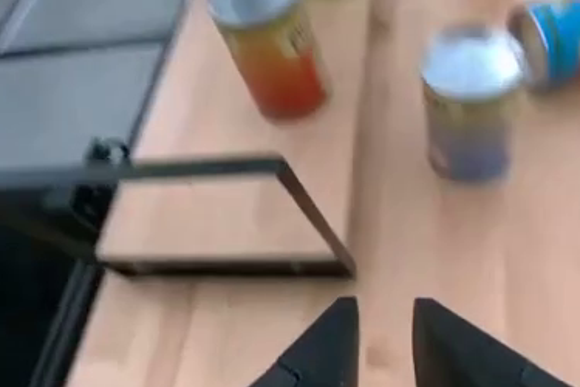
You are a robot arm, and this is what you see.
Question: Quick check: is the silver-topped can located at (472, 62) on the right side of the gripper? Answer yes or no.
Answer: yes

Question: From the wrist camera's view, toward which side should the orange-labelled can located at (255, 3) be moved to get in line with the gripper?
Answer: right

Question: After a forward step of 7 inches, would the gripper's fingertips sit short of the silver-topped can located at (472, 62)? Answer yes or no.
Answer: yes

